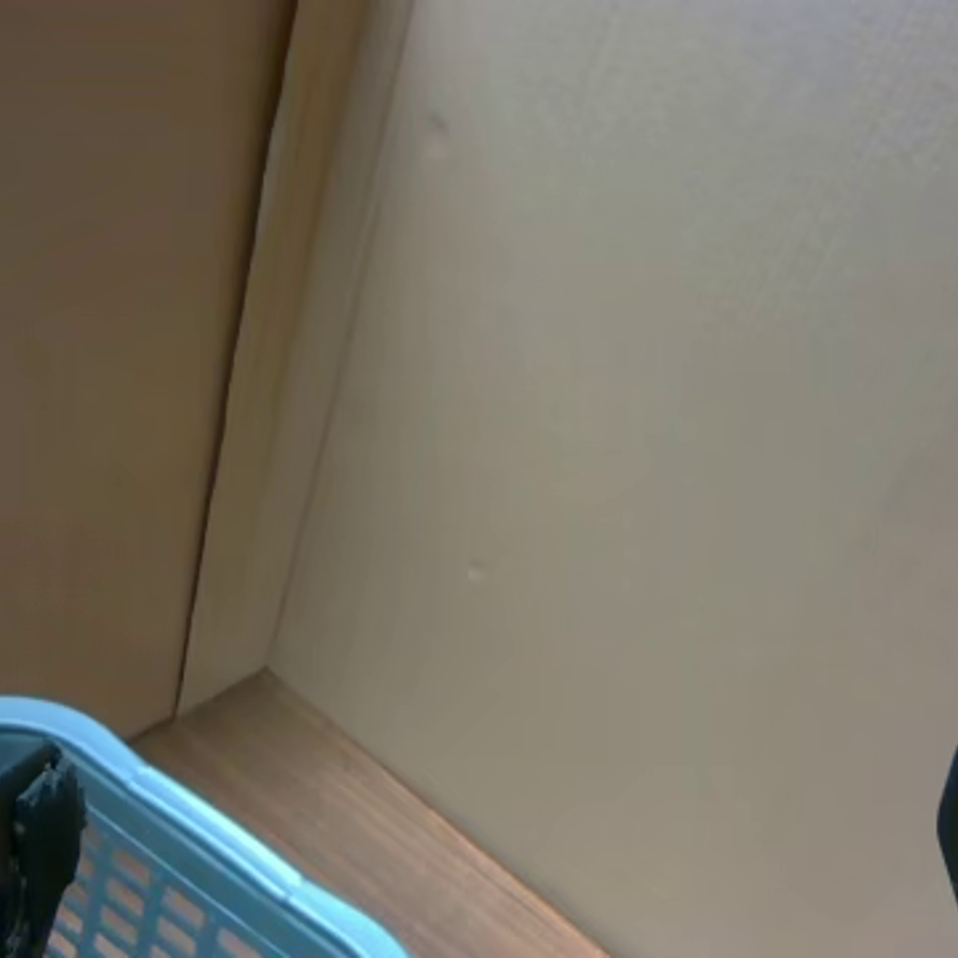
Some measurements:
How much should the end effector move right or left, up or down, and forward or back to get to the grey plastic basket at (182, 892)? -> 160 millimeters left, 289 millimeters down, 214 millimeters forward
